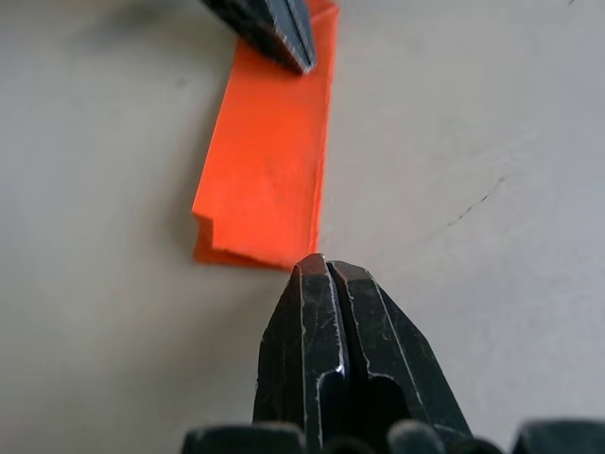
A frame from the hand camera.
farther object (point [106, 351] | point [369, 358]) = point [106, 351]
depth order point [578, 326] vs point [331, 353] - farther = point [578, 326]
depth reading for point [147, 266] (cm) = 11
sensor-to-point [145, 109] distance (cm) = 13
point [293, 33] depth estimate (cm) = 13
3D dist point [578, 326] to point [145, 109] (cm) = 16
